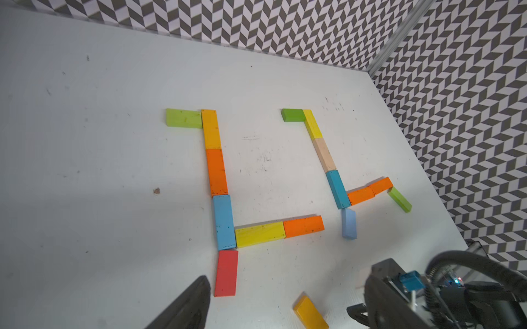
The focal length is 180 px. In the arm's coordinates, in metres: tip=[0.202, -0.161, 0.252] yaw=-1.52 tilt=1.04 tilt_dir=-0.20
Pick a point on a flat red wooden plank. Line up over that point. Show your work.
Flat red wooden plank: at (226, 273)
Going straight down, the gripper lands at: (220, 285)
Gap right in the picture ~ 0.008 m
Gap up in the picture ~ 0.014 m
Picture right, in the arm's axes = (cos(yaw), sin(yaw)) = (cos(-1.52), sin(-1.52)) = (0.051, -0.999)
Picture up, in the arm's axes = (-sin(yaw), cos(yaw)) = (0.999, 0.051)
Move = gap right * picture right + gap up * picture up = 0.008 * (0.051, -0.999) + 0.014 * (0.999, 0.051) = (0.014, -0.007) m
Goal = tip + move = (0.202, -0.161) + (0.014, -0.007) = (0.216, -0.168) m
Length of the move = sqrt(0.014**2 + (-0.007)**2) = 0.016 m
Lined up to begin with (within 0.02 m)? 0.016 < 0.02, so yes
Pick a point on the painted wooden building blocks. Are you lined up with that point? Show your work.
Painted wooden building blocks: at (217, 170)
Going straight down, the gripper lands at: (220, 285)
Gap right in the picture ~ -0.030 m
Gap up in the picture ~ 0.172 m
Picture right, in the arm's axes = (cos(yaw), sin(yaw)) = (cos(-1.52), sin(-1.52)) = (0.051, -0.999)
Picture up, in the arm's axes = (-sin(yaw), cos(yaw)) = (0.999, 0.051)
Move = gap right * picture right + gap up * picture up = -0.030 * (0.051, -0.999) + 0.172 * (0.999, 0.051) = (0.170, 0.039) m
Goal = tip + move = (0.202, -0.161) + (0.170, 0.039) = (0.372, -0.122) m
Length of the move = sqrt(0.170**2 + 0.039**2) = 0.174 m
Lined up (within 0.02 m)? 0.174 >= 0.02, so no
